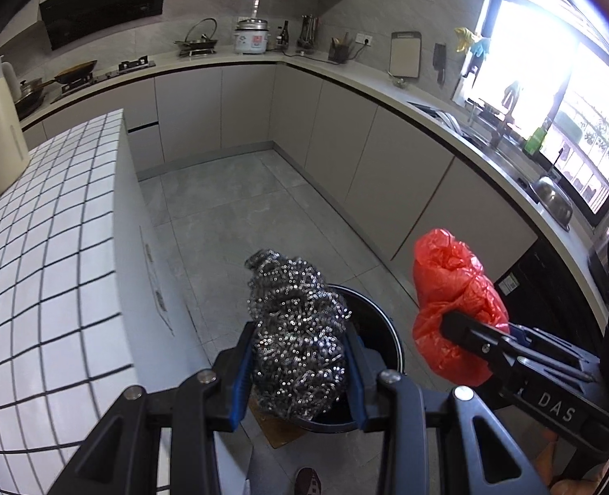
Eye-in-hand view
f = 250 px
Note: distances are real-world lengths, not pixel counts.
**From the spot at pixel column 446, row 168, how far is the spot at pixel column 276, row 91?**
133.5 centimeters

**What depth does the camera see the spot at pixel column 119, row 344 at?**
12.0 centimeters

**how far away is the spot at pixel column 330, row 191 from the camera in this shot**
155.4 centimeters

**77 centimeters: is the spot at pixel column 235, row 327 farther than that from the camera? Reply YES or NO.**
YES

